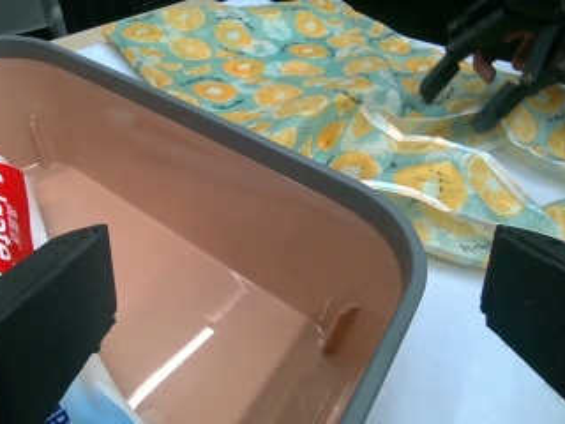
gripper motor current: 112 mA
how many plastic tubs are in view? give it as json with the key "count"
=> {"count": 1}
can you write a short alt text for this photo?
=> robot gripper over a bin beside patterned fabric
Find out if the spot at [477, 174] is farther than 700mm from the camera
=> Nope
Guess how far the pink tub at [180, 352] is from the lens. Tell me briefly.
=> I'd estimate 184mm.
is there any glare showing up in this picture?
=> yes, a bright streak on the bin's bottom
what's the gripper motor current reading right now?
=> 112 mA
